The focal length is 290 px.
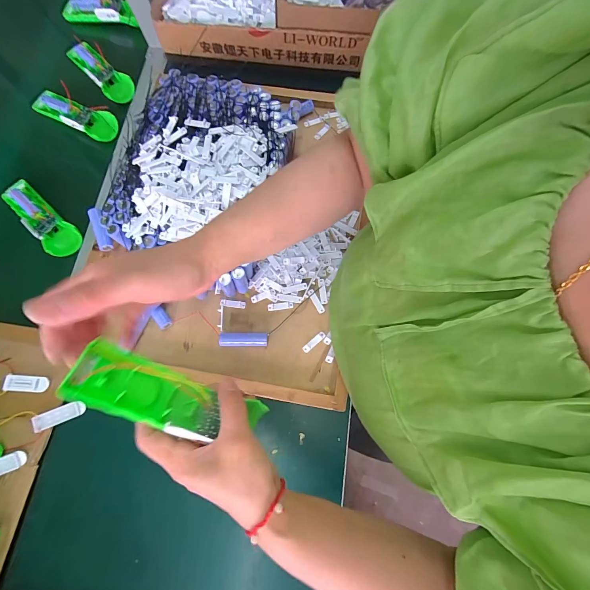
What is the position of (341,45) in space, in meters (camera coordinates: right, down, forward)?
(0.075, -0.405, 0.464)

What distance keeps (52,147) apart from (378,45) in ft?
3.404

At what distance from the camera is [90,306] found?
171mm

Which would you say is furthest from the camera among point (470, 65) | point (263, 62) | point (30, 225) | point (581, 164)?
point (263, 62)

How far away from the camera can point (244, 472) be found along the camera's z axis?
0.713 feet

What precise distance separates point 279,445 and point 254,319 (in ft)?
0.562

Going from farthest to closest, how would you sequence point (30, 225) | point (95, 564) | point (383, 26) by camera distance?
point (30, 225) → point (95, 564) → point (383, 26)

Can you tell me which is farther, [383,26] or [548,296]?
[383,26]

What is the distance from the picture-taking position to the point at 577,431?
5.72 inches

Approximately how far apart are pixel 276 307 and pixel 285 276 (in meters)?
0.047

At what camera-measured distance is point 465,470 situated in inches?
7.22

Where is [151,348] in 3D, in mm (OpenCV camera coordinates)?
(-193, 72, 383)

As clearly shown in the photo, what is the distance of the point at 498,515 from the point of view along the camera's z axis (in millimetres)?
179

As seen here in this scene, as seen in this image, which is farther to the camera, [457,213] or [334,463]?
[334,463]

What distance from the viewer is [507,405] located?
0.541 feet

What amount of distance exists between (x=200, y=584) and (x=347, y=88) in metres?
0.589

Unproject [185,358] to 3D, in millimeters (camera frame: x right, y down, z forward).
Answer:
(-152, 87, 395)

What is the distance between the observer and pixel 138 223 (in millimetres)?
371

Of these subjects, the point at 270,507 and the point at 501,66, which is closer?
the point at 501,66

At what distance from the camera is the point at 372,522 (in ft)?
0.875

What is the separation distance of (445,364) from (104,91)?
27.40 inches

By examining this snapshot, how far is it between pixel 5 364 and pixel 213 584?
40.9 cm

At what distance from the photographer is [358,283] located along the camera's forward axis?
300mm
